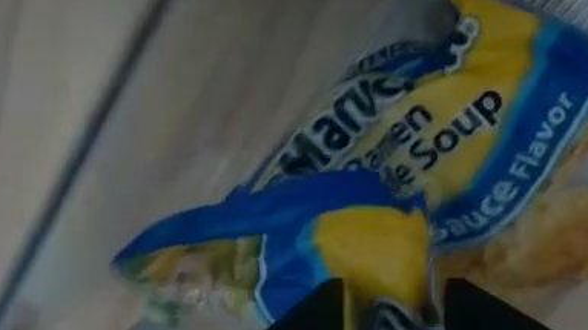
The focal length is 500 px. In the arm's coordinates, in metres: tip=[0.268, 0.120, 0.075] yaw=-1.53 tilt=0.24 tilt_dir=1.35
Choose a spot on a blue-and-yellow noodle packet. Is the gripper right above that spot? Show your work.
Blue-and-yellow noodle packet: at (392, 329)
Going straight down, the gripper lands at: (404, 305)
Gap right in the image: about -0.001 m
Gap up in the image: about -0.002 m
Image right, in the arm's axes = (cos(yaw), sin(yaw)) = (cos(-1.53), sin(-1.53)) = (0.041, -0.999)
Image up, in the arm's axes = (-sin(yaw), cos(yaw)) = (0.999, 0.041)
Move = gap right * image right + gap up * image up = -0.001 * (0.041, -0.999) + (-0.002) * (0.999, 0.041) = (-0.002, 0.001) m
Goal = tip + move = (0.268, 0.120) + (-0.002, 0.001) = (0.266, 0.121) m
Distance to move = sqrt((-0.002)^2 + 0.001^2) = 0.002 m
Lined up (within 0.02 m)? 0.002 < 0.02, so yes
